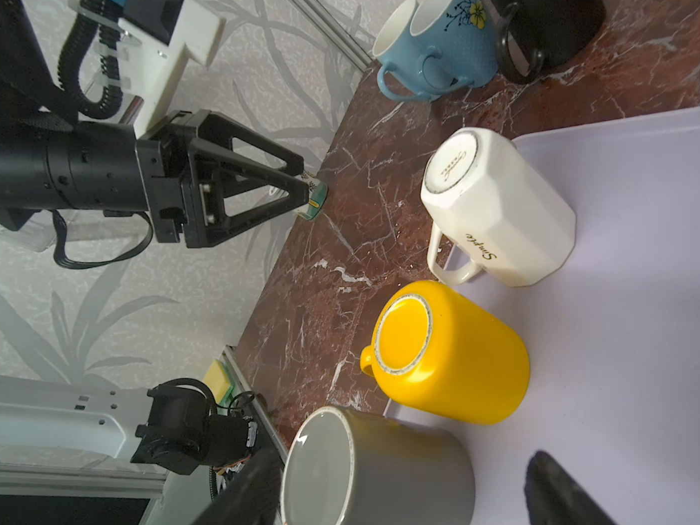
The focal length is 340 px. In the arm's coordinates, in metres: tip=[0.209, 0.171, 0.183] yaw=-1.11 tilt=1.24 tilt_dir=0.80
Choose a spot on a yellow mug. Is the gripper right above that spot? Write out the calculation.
Yellow mug: at (445, 358)
Going straight down, the gripper lands at: (603, 499)
Error right in the image ≈ -0.036 m
Error up in the image ≈ 0.064 m
Image right, in the arm's axes = (cos(yaw), sin(yaw)) = (cos(-1.11), sin(-1.11)) = (0.445, -0.896)
Image up, in the arm's axes = (-sin(yaw), cos(yaw)) = (0.896, 0.445)
Move = error right · image right + error up · image up = -0.036 · (0.445, -0.896) + 0.064 · (0.896, 0.445) = (0.041, 0.061) m
New position = tip + move = (0.209, 0.171) + (0.041, 0.061) = (0.250, 0.232) m
Length of the move = √(0.041² + 0.061²) = 0.073 m
Lined up (within 0.02 m)? 0.073 ≥ 0.02, so no
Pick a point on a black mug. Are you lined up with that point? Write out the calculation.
Black mug: at (548, 3)
Going straight down, the gripper lands at: (603, 499)
Error right in the image ≈ 0.098 m, after correcting for the viewing angle (in raw pixels, the point is left of the landing spot)
Error up in the image ≈ 0.351 m
Image right, in the arm's axes = (cos(yaw), sin(yaw)) = (cos(-1.11), sin(-1.11)) = (0.445, -0.896)
Image up, in the arm's axes = (-sin(yaw), cos(yaw)) = (0.896, 0.445)
Move = error right · image right + error up · image up = 0.098 · (0.445, -0.896) + 0.351 · (0.896, 0.445) = (0.358, 0.068) m
New position = tip + move = (0.209, 0.171) + (0.358, 0.068) = (0.567, 0.239) m
Length of the move = √(0.358² + 0.068²) = 0.364 m
Lined up (within 0.02 m)? 0.364 ≥ 0.02, so no
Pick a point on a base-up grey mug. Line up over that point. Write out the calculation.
Base-up grey mug: at (378, 493)
Going straight down, the gripper lands at: (603, 499)
Error right in the image ≈ -0.089 m
Error up in the image ≈ 0.004 m
Image right, in the arm's axes = (cos(yaw), sin(yaw)) = (cos(-1.11), sin(-1.11)) = (0.445, -0.896)
Image up, in the arm's axes = (-sin(yaw), cos(yaw)) = (0.896, 0.445)
Move = error right · image right + error up · image up = -0.089 · (0.445, -0.896) + 0.004 · (0.896, 0.445) = (-0.036, 0.082) m
New position = tip + move = (0.209, 0.171) + (-0.036, 0.082) = (0.173, 0.253) m
Length of the move = √((-0.036)² + 0.082²) = 0.090 m
Lined up already (within 0.02 m)? 0.090 ≥ 0.02, so no
